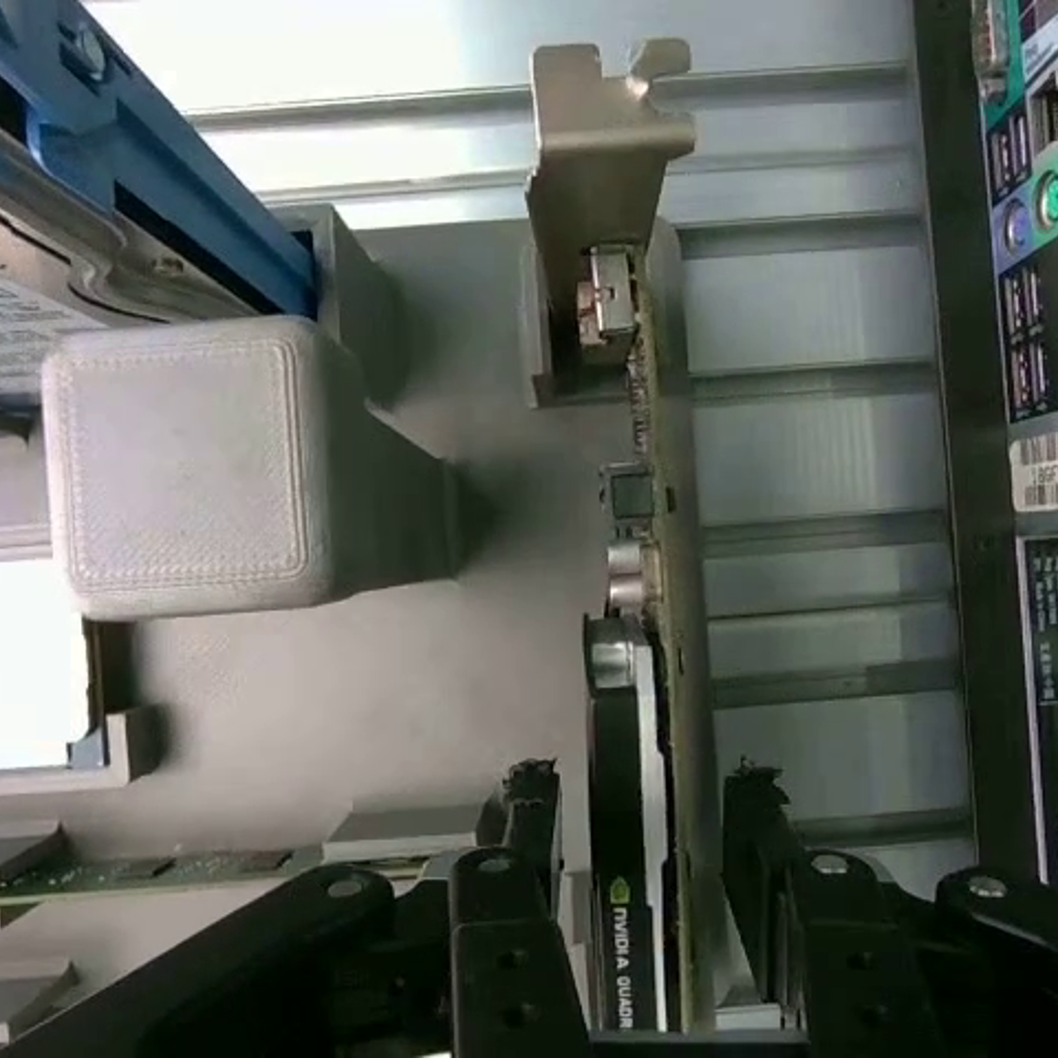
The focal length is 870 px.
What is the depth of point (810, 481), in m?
0.229
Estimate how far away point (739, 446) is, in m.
0.229
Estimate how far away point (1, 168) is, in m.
0.095
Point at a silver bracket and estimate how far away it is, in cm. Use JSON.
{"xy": [607, 144], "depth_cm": 10.4}
